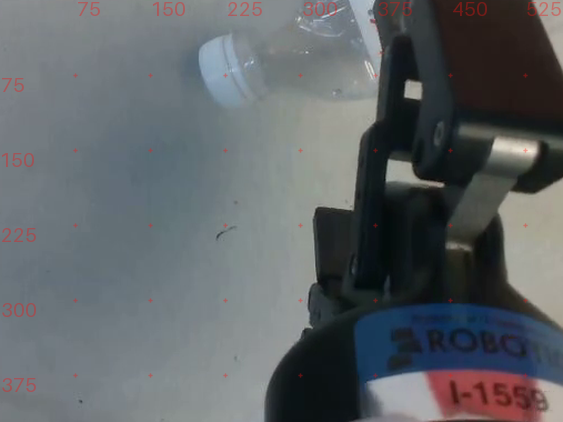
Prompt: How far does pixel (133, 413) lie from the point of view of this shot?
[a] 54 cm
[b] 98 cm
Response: [a] 54 cm

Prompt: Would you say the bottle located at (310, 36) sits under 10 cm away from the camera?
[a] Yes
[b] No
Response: [b] No

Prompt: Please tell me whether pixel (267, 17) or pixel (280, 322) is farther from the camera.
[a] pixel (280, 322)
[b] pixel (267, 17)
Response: [a] pixel (280, 322)

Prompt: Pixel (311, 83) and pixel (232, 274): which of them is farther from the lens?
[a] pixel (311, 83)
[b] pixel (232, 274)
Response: [b] pixel (232, 274)

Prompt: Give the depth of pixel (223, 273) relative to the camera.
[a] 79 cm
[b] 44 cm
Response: [b] 44 cm

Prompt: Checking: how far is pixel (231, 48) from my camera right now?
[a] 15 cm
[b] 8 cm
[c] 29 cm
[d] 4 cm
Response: [c] 29 cm

